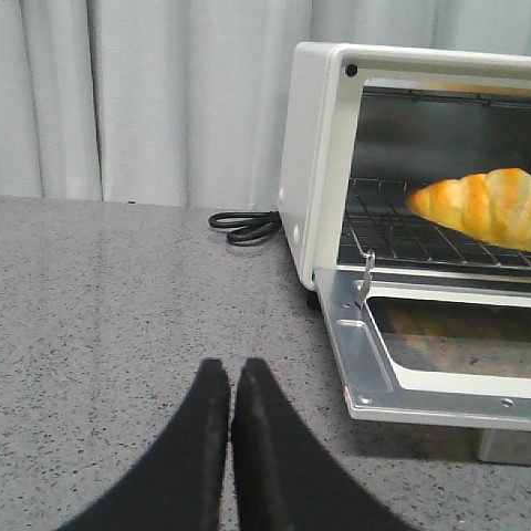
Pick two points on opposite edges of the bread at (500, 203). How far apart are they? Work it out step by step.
Physical size ≈ 5.5 cm
Edge pixels: (493, 243), (507, 168)
Size in the image = √((507 - 493)² + (243 - 168)²) = 76 px
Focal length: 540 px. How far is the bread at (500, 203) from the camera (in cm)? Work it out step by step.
Distance from the camera = focal length × physical size / size in the image = 540 × 5.5 / 76 = 39.1 cm
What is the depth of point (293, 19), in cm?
60.8
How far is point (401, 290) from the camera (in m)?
0.402
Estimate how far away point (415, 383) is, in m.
0.297
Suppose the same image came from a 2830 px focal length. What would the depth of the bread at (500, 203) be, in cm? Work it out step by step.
Distance from the camera = focal length × physical size / size in the image = 2830 × 5.5 / 76 = 204.8 cm
